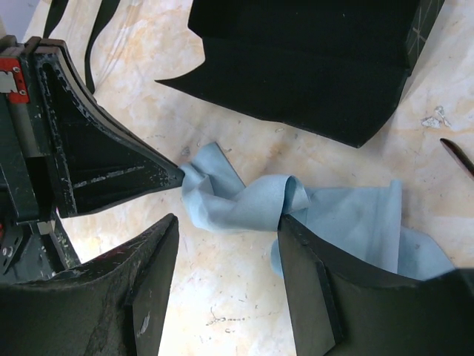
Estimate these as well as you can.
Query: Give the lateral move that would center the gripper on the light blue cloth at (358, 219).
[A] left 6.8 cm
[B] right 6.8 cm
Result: [B] right 6.8 cm
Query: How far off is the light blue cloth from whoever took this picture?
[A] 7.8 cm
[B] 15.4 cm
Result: [B] 15.4 cm
